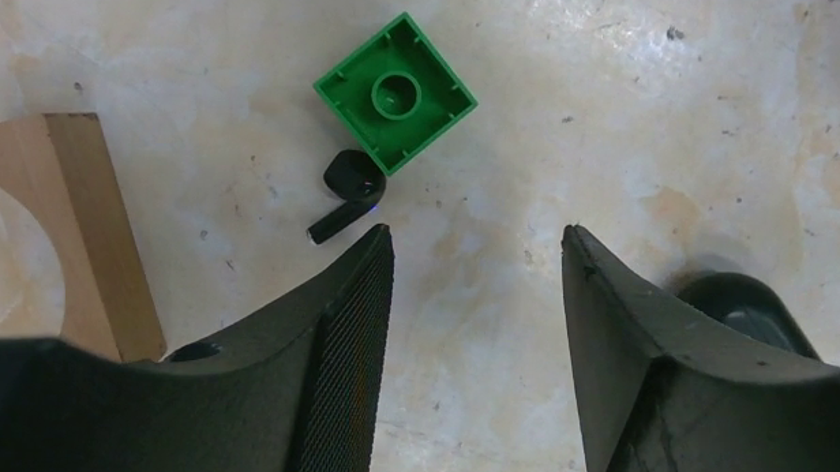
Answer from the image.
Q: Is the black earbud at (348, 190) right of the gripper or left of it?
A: Left.
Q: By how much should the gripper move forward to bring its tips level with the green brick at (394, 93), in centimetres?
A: 4 centimetres.
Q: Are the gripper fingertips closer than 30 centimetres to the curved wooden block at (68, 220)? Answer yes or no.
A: Yes.
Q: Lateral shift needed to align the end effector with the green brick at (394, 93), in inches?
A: Left 1 inch.
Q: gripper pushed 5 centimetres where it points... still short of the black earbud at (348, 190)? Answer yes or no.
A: No.
